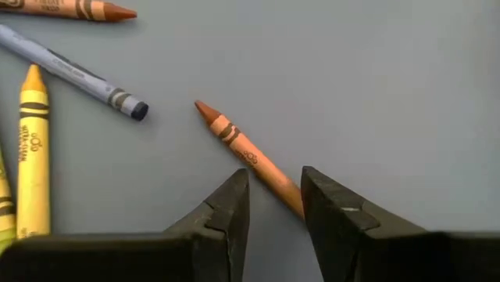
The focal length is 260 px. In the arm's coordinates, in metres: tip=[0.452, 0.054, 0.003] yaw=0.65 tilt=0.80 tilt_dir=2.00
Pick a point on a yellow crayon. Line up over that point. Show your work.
Yellow crayon: at (33, 150)
Going straight down, the gripper lands at: (274, 185)
Error right in the picture: about -0.092 m
Error up in the picture: about 0.007 m
Picture right, in the arm's axes = (cos(yaw), sin(yaw)) = (cos(0.65), sin(0.65)) = (0.796, 0.605)
Picture up, in the arm's axes = (-sin(yaw), cos(yaw)) = (-0.605, 0.796)
Move = error right * picture right + error up * picture up = -0.092 * (0.796, 0.605) + 0.007 * (-0.605, 0.796) = (-0.077, -0.050) m
Target = tip + move = (0.452, 0.054) + (-0.077, -0.050) = (0.375, 0.004) m
Distance to move = sqrt((-0.077)^2 + (-0.050)^2) = 0.092 m
Lined up before moving (within 0.02 m)? 0.092 >= 0.02, so no
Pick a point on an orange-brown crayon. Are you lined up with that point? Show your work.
Orange-brown crayon: at (246, 153)
Going straight down, the gripper lands at: (274, 185)
Error right in the picture: about -0.013 m
Error up in the picture: about 0.013 m
Picture right, in the arm's axes = (cos(yaw), sin(yaw)) = (cos(0.65), sin(0.65)) = (0.796, 0.605)
Picture up, in the arm's axes = (-sin(yaw), cos(yaw)) = (-0.605, 0.796)
Move = error right * picture right + error up * picture up = -0.013 * (0.796, 0.605) + 0.013 * (-0.605, 0.796) = (-0.018, 0.002) m
Target = tip + move = (0.452, 0.054) + (-0.018, 0.002) = (0.434, 0.056) m
Distance to move = sqrt((-0.018)^2 + 0.002^2) = 0.018 m
Lined up (within 0.02 m)? 0.018 < 0.02, so yes
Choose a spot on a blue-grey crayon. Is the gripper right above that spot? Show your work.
Blue-grey crayon: at (74, 70)
Going straight down, the gripper lands at: (274, 185)
Error right in the picture: about -0.087 m
Error up in the picture: about 0.042 m
Picture right, in the arm's axes = (cos(yaw), sin(yaw)) = (cos(0.65), sin(0.65)) = (0.796, 0.605)
Picture up, in the arm's axes = (-sin(yaw), cos(yaw)) = (-0.605, 0.796)
Move = error right * picture right + error up * picture up = -0.087 * (0.796, 0.605) + 0.042 * (-0.605, 0.796) = (-0.095, -0.019) m
Target = tip + move = (0.452, 0.054) + (-0.095, -0.019) = (0.357, 0.035) m
Distance to move = sqrt((-0.095)^2 + (-0.019)^2) = 0.097 m
Lined up (within 0.02 m)? 0.097 >= 0.02, so no
